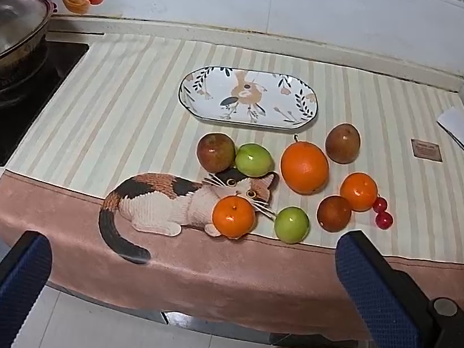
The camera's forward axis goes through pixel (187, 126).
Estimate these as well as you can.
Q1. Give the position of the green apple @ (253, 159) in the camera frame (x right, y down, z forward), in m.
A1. (0.101, 0.046, 0.554)

